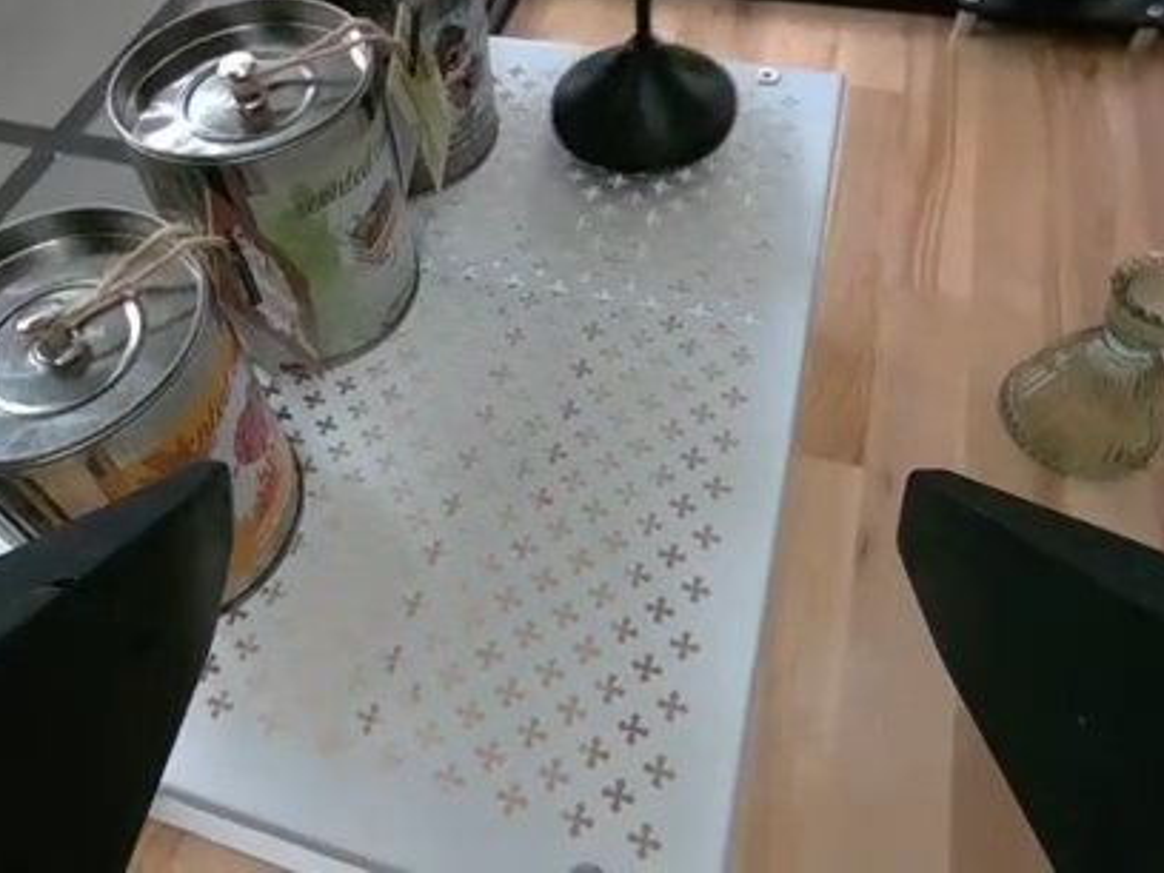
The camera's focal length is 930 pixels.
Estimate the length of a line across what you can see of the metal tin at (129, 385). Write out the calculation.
Physical size ≈ 7.4 cm
Endpoints: (0, 529), (210, 296)
Size in pixels = √((210 − 0)² + (529 − 296)²) = 314 px
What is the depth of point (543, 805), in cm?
22.1
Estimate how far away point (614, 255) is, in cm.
32.7
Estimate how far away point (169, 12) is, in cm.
231.7
